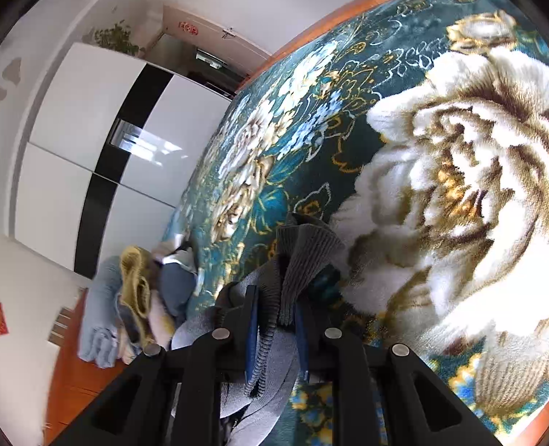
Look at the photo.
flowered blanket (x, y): (455,165)
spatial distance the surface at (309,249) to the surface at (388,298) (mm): 57
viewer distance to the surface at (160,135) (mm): 1543
